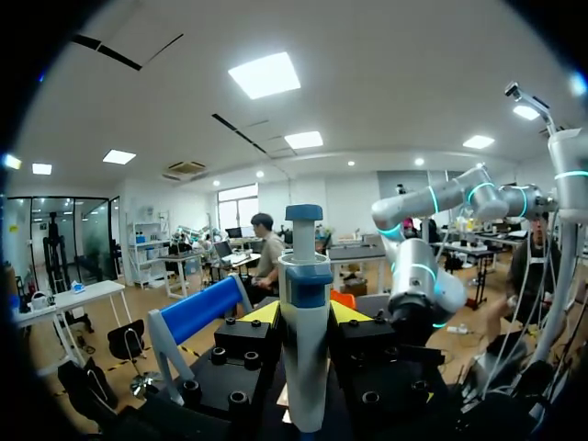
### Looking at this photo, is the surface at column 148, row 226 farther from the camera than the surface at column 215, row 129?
Yes

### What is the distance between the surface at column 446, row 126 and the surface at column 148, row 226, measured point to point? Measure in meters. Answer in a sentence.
The Euclidean distance from the surface at column 446, row 126 to the surface at column 148, row 226 measures 6.56 meters.

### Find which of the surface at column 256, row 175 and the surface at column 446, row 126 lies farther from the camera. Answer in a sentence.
Comparing the surface at column 256, row 175 with the surface at column 446, row 126, the object at greater depth is the surface at column 256, row 175.

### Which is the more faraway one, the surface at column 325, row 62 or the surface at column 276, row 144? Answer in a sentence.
In this photo, of the surface at column 325, row 62 and the surface at column 276, row 144, the more distant one is the surface at column 276, row 144.

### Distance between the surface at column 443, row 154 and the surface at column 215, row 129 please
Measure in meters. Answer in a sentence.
From the surface at column 443, row 154 to the surface at column 215, row 129 it is 4.79 meters.

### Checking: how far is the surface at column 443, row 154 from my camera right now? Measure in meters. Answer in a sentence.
The estimated depth of the surface at column 443, row 154 from the camera is 3.53 meters.

